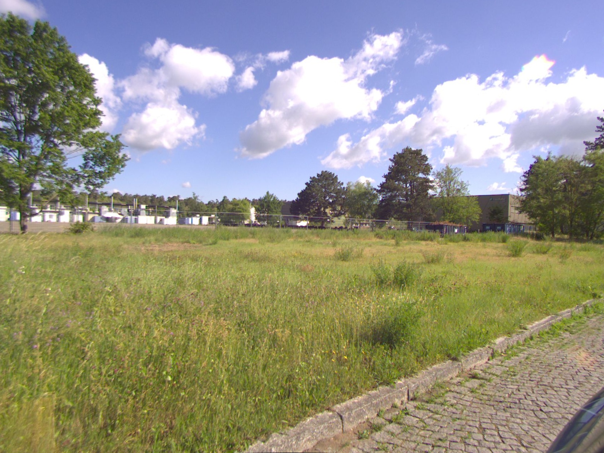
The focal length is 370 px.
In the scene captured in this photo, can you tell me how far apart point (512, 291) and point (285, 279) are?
471cm

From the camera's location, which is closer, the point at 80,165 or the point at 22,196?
the point at 22,196

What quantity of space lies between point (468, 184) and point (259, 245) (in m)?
70.9

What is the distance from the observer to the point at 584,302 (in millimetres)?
7828

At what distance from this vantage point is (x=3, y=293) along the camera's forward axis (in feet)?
15.1

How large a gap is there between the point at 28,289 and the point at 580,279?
11.4 m

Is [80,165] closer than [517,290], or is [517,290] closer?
[517,290]

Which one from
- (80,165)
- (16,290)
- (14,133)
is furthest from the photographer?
(80,165)

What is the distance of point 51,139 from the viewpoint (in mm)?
19511

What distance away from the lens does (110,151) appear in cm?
2170

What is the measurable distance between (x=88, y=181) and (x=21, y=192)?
3857mm

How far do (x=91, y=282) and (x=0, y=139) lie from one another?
1731cm

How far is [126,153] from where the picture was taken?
23429 mm

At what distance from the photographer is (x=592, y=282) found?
29.6 feet

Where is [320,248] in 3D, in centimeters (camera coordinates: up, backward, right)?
(-106, -1887, 91)

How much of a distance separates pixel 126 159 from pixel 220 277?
64.7ft

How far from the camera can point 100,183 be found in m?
22.8

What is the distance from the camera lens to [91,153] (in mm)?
23285

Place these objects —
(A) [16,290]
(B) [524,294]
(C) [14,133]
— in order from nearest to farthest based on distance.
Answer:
(A) [16,290] < (B) [524,294] < (C) [14,133]

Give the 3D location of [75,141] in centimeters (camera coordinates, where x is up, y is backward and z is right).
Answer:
(464, -2085, -1288)

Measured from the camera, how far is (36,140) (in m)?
20.4

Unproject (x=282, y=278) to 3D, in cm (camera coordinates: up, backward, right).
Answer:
(-97, -728, -38)

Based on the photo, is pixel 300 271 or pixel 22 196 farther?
pixel 22 196
